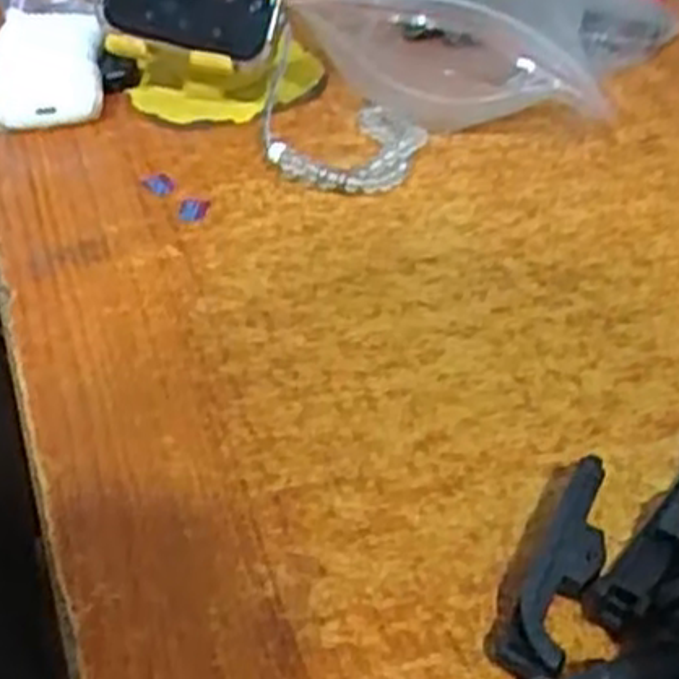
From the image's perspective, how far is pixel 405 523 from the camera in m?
0.319

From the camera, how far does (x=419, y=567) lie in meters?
0.307

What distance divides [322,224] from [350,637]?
0.196 m

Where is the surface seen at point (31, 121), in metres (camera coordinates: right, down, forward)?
(-0.135, -0.096, 0.493)

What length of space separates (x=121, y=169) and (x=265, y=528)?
0.693 ft

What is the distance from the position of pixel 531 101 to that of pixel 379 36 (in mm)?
75

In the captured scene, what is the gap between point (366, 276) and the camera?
415 mm

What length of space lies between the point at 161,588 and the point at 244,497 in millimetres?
40

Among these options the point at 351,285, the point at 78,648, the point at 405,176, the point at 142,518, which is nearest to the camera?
the point at 78,648

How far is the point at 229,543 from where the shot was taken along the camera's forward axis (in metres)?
0.315

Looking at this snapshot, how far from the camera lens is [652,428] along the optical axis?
1.149 feet

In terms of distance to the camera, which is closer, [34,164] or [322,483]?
[322,483]

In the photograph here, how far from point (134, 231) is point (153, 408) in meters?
0.105

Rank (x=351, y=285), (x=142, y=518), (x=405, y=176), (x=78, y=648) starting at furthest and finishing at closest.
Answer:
(x=405, y=176) > (x=351, y=285) > (x=142, y=518) > (x=78, y=648)

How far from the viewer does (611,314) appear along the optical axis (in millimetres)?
396

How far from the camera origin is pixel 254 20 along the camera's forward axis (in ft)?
1.529

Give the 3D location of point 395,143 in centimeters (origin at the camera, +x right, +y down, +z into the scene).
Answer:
(2.3, -8.1, 46.4)

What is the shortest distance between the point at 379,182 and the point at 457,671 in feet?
0.762

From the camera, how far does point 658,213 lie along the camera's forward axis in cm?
44.4

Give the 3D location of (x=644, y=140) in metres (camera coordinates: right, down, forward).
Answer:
(0.132, -0.086, 0.488)

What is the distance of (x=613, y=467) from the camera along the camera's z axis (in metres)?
0.336

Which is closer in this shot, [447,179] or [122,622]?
[122,622]

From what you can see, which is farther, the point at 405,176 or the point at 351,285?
the point at 405,176
